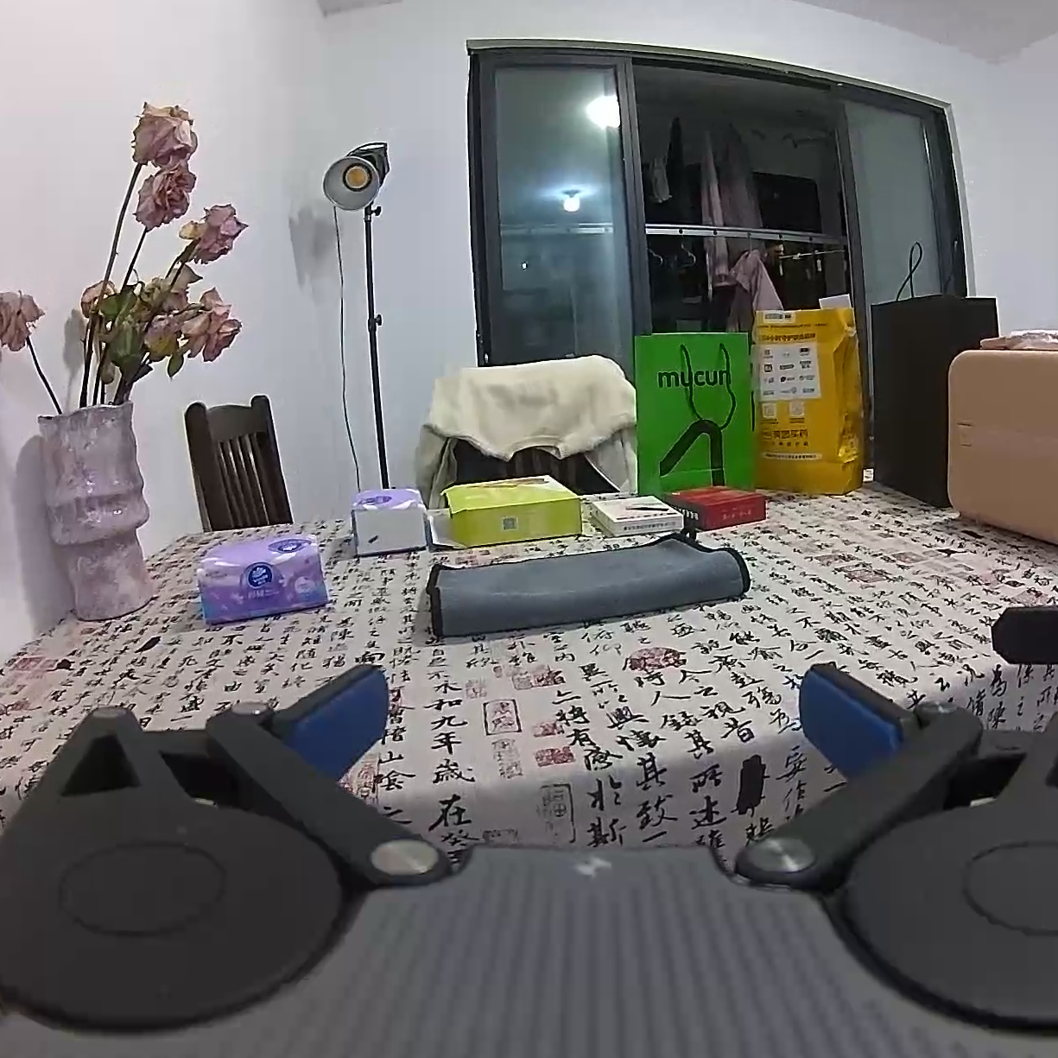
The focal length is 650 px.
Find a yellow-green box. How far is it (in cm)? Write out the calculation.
Position in the image: (511, 509)
Edge pixels: (447, 518), (580, 504)
Apparent size = √((580 − 447)² + (518 − 504)²) = 134 px
Actual size ≈ 17.7 cm
Depth = focal length × actual size ÷ apparent size = 650 × 17.7 ÷ 134 = 85.9 cm
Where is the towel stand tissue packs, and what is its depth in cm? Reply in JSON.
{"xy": [262, 579], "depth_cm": 58.4}
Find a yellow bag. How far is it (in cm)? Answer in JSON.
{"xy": [807, 407], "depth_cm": 101.4}
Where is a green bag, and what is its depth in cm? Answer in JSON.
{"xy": [692, 414], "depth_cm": 100.0}
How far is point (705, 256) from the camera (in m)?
3.50
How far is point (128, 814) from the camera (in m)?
0.06
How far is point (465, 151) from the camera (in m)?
2.14
